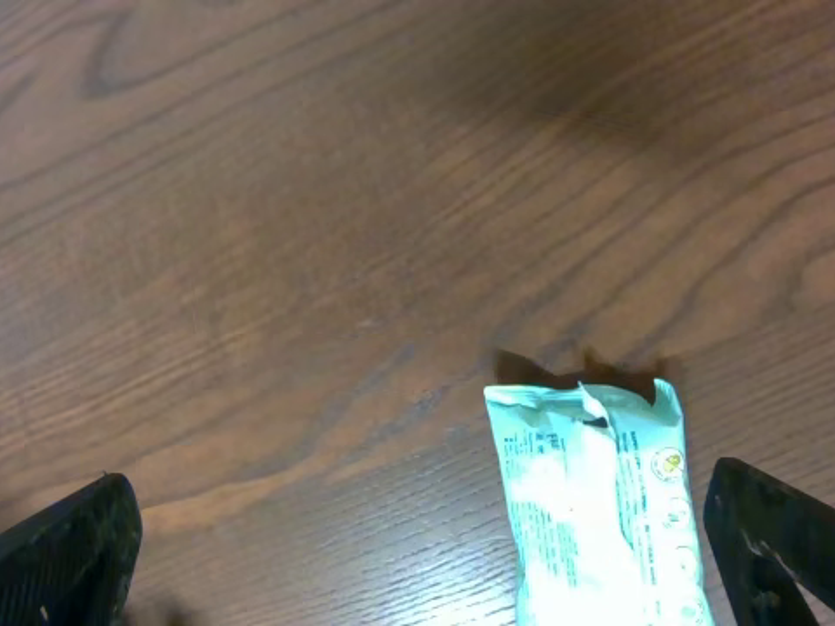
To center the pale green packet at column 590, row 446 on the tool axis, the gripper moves 7.0 centimetres right and 6.7 centimetres down.
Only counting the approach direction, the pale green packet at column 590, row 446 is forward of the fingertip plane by 10.5 centimetres.
